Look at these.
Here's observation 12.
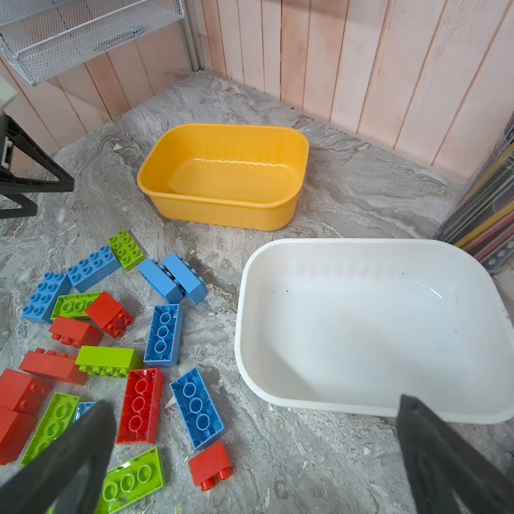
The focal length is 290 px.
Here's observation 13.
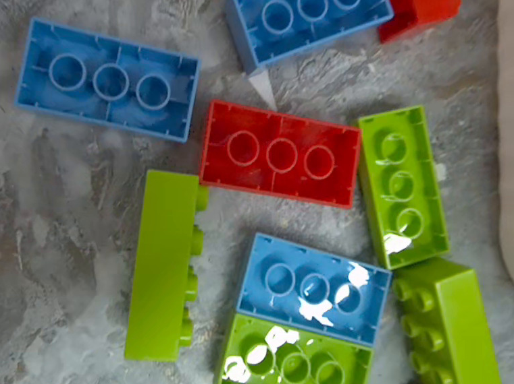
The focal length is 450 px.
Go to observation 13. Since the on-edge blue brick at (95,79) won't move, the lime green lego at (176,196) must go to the left in the image to meet it.
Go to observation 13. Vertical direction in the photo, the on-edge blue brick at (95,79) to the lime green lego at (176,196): down.
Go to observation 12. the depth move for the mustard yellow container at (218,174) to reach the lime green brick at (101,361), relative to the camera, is closer
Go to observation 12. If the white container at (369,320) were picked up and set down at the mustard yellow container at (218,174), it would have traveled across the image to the left.
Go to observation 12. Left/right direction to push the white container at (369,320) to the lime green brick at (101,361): left.
